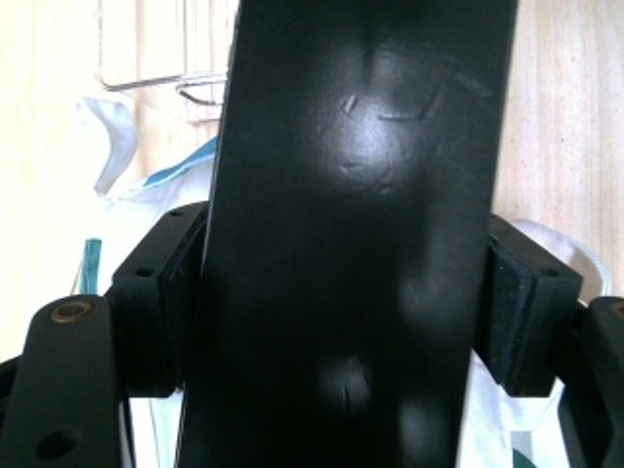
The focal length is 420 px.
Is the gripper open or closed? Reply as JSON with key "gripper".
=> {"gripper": "open"}
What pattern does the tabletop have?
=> Light wood grain
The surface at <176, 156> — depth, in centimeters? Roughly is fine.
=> 28 cm.
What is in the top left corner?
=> It is a thin metal wire object, like a rack or basket.
